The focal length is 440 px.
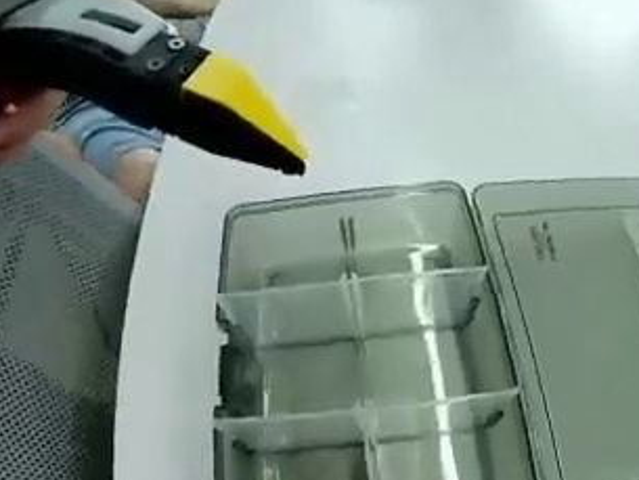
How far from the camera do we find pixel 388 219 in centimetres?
22.4

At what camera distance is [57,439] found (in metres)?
0.194

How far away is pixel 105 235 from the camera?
271 millimetres

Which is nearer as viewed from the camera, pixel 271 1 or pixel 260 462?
pixel 260 462

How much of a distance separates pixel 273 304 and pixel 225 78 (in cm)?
9.6

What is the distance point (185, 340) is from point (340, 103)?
21.1 cm

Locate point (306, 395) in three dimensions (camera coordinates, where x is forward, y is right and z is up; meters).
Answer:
(0.200, -0.007, -0.073)

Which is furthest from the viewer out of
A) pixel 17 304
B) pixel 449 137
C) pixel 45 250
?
pixel 449 137

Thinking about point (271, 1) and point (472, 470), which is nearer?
point (472, 470)

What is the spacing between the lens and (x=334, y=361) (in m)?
0.208

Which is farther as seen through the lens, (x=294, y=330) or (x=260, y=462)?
(x=294, y=330)

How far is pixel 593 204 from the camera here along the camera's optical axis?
20.1cm

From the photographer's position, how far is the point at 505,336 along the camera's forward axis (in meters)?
0.160

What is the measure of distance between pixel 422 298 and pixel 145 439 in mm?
155

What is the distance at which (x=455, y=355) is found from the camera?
20.1 centimetres

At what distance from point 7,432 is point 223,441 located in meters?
0.130

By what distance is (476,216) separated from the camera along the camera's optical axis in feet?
0.662

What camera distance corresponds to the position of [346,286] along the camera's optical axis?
0.581 ft

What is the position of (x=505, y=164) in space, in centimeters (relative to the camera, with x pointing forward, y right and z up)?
(27.7, 12.2, 5.5)

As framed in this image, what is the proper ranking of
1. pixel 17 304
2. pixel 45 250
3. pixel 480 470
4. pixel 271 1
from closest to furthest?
pixel 480 470 < pixel 17 304 < pixel 45 250 < pixel 271 1

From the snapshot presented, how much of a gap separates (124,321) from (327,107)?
21.1 cm

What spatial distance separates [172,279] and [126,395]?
2.88 inches

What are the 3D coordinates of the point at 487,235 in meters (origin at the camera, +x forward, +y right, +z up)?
(0.196, 0.077, 0.004)
